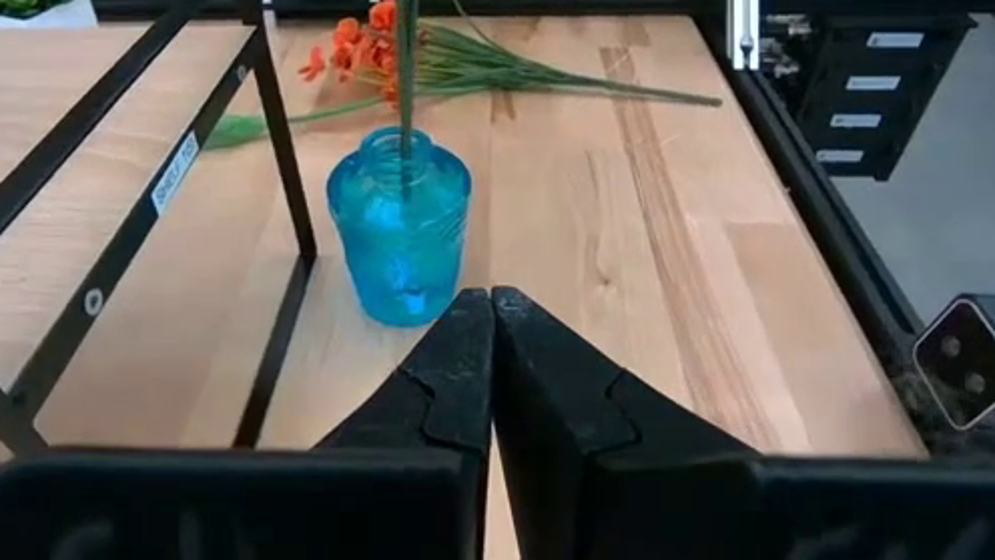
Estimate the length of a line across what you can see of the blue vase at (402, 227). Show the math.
Real size ~ 6.6 cm
Edge pixels: (333, 219), (465, 235)
Size in the image = sqrt((465 - 333)**2 + (235 - 219)**2) = 133 px
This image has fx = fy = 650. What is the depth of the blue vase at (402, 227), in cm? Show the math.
Depth = focal length * real size / size in the image = 650 * 6.6 / 133 = 32.3 cm
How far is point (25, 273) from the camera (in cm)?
18.1
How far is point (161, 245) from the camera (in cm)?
41.1
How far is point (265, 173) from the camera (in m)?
0.464
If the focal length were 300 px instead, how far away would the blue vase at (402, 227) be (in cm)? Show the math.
Depth = focal length * real size / size in the image = 300 * 6.6 / 133 = 14.9 cm
